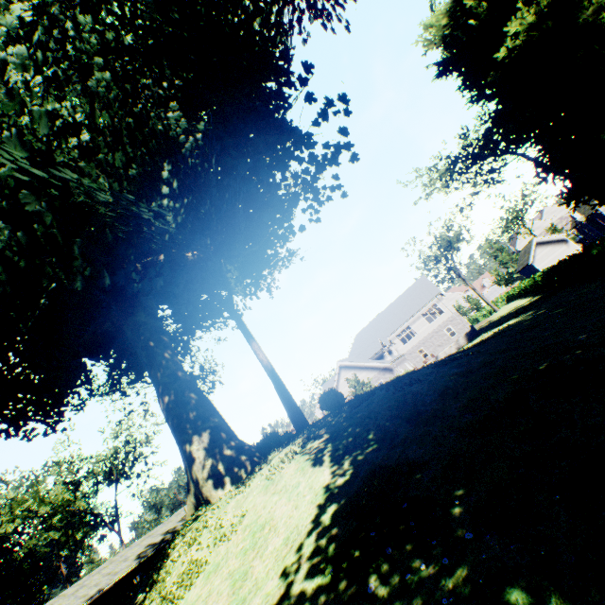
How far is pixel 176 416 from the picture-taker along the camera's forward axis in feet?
45.5

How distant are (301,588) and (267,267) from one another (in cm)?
1567

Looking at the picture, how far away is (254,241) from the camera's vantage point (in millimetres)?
17594

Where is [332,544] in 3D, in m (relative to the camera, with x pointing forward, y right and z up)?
(5.30, 0.52, -4.25)

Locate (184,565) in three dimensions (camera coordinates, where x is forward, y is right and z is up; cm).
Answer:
(898, -349, -781)

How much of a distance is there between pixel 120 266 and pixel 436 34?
102 feet

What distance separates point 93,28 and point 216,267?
8630 mm

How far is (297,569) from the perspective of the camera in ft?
17.4

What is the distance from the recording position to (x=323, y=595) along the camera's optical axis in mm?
4301

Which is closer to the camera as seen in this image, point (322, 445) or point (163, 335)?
point (322, 445)

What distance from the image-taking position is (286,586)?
198 inches

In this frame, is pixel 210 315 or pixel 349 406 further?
pixel 210 315

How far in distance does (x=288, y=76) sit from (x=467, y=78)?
21060mm

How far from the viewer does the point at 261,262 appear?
18047 mm

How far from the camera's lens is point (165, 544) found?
117ft

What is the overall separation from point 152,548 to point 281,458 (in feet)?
115

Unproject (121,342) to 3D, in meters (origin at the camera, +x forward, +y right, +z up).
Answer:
(24.27, -14.52, -3.22)

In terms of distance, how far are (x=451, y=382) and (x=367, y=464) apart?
3967 mm

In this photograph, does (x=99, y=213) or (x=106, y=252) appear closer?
(x=99, y=213)

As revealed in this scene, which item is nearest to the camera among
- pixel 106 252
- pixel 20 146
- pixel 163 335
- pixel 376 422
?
pixel 376 422

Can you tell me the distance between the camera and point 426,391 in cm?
967

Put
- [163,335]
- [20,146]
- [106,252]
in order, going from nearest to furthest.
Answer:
[20,146], [163,335], [106,252]

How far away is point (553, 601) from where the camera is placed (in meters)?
2.40
